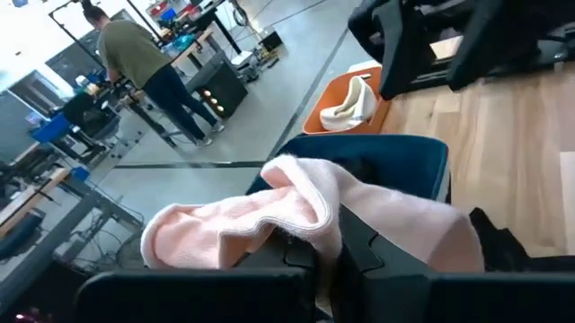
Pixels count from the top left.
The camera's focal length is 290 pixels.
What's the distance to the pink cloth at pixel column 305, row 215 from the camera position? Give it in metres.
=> 0.08 m.
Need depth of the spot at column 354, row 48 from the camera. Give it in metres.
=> 3.06 m.
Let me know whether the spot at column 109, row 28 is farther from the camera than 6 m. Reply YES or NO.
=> NO.
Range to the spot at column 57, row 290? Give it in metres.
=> 2.21 m.
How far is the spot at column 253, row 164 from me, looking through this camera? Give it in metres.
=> 2.53 m.
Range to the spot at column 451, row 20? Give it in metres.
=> 0.21 m.
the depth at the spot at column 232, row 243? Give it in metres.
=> 0.09 m.
